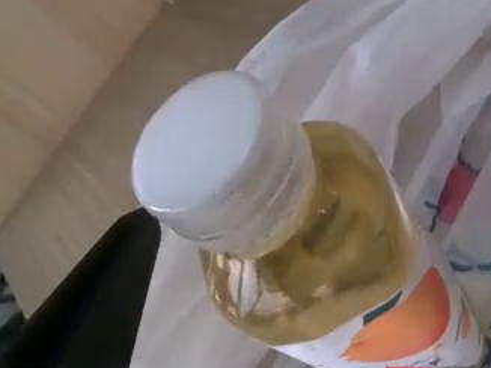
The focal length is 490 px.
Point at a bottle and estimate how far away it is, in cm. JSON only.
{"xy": [330, 281], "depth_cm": 12.8}
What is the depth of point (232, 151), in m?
0.106
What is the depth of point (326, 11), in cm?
24.4
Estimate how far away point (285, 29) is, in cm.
24.7
